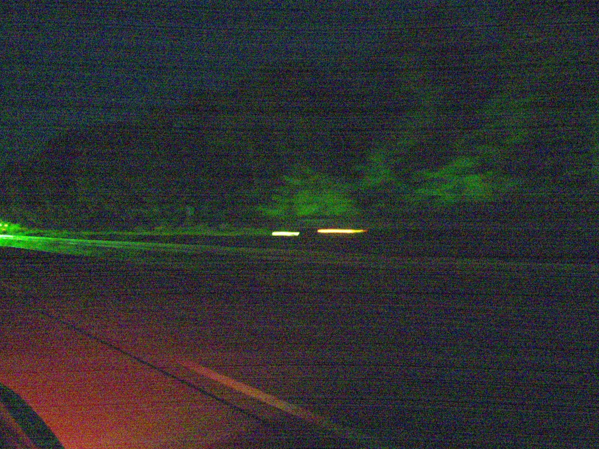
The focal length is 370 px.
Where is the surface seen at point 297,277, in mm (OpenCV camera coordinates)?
(-46, 1270, 9288)

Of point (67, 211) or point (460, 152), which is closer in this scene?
point (460, 152)

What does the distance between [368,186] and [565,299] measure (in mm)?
26095

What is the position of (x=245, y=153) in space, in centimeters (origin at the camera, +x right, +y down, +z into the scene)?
(-620, -798, 4380)

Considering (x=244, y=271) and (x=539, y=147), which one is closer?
(x=244, y=271)

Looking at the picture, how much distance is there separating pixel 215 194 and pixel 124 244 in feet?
105

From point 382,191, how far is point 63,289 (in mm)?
24669

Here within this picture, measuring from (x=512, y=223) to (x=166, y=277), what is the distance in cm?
926

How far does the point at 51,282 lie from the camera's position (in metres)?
10.7

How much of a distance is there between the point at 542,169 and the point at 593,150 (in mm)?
3569

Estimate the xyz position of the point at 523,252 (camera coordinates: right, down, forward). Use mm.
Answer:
(3937, 468, 6382)

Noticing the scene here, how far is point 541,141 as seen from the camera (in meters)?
23.1

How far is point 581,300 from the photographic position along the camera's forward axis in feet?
17.8

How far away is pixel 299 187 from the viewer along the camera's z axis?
37.4 meters

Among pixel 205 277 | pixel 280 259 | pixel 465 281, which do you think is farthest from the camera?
pixel 205 277

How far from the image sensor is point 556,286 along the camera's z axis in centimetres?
581

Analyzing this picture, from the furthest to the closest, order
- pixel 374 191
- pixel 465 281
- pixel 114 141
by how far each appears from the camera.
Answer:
pixel 114 141 → pixel 374 191 → pixel 465 281

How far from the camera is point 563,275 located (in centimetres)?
573

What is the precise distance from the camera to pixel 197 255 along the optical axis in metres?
13.0

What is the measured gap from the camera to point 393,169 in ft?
96.2

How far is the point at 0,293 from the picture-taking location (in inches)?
351

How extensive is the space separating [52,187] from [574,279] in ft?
267

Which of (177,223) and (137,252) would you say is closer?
(137,252)
